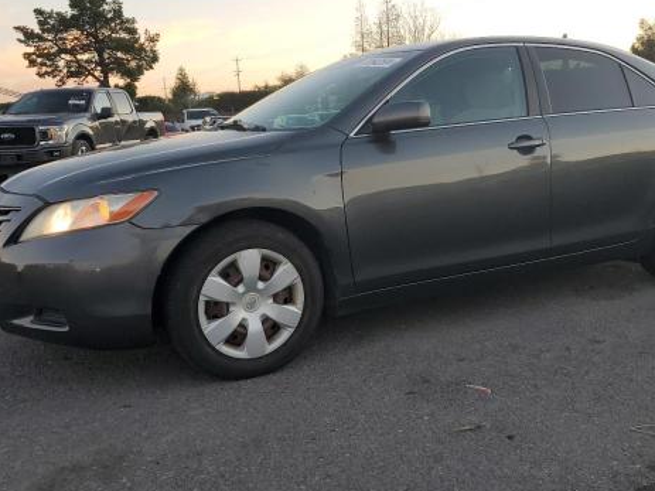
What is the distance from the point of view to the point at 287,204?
3.42 meters

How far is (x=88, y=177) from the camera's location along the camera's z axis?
3297mm

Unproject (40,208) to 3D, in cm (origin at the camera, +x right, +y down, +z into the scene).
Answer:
(-128, -17, 327)

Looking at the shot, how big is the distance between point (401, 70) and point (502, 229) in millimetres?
1044

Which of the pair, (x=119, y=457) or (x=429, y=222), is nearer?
(x=119, y=457)

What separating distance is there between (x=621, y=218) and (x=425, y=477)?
258 centimetres

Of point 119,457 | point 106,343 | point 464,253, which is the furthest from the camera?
point 464,253

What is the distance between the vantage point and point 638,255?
457cm

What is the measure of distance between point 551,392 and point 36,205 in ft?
7.99

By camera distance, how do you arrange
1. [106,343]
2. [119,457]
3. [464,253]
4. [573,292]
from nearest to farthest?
[119,457], [106,343], [464,253], [573,292]

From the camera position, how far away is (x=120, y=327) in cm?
324

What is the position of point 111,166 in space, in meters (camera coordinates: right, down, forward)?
(-1.00, -0.37, 3.39)

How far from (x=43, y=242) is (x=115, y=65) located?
2729 inches

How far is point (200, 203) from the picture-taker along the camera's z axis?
326 cm

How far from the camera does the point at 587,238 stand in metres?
4.27

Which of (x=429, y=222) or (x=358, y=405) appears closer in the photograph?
(x=358, y=405)

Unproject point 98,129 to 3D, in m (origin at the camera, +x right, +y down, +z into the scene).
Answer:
(-4.38, -2.22, 13.94)

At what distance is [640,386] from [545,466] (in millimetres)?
889

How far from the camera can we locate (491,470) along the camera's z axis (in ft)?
8.27

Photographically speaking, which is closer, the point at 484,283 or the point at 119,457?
the point at 119,457

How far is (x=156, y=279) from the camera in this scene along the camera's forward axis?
324 cm

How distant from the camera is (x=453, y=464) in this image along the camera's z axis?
8.43 feet

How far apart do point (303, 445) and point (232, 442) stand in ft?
0.92
